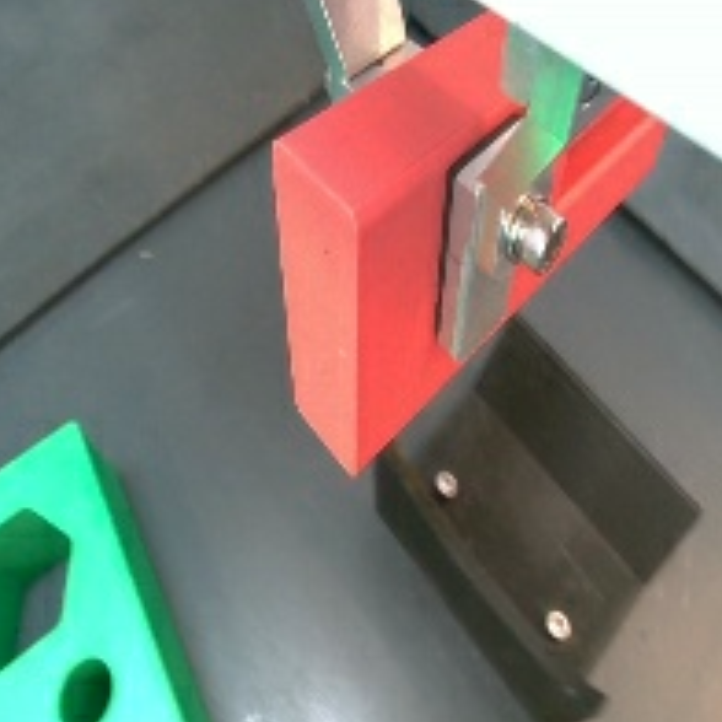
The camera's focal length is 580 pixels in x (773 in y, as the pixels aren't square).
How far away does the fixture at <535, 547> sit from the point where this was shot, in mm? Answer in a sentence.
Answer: Measured from the camera, the fixture at <535, 547> is 291 millimetres away.
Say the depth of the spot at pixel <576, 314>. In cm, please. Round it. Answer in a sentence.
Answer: The spot at pixel <576, 314> lies at roughly 35 centimetres from the camera.
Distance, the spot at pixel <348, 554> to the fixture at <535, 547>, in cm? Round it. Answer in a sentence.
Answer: Measured in 3D, the distance from the spot at pixel <348, 554> to the fixture at <535, 547> is 10 centimetres.
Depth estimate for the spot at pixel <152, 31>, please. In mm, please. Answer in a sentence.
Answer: The range from the camera to the spot at pixel <152, 31> is 372 millimetres.
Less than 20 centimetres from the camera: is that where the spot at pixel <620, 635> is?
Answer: No.
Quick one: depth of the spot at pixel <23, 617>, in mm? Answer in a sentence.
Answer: The spot at pixel <23, 617> has a depth from the camera of 291 millimetres.
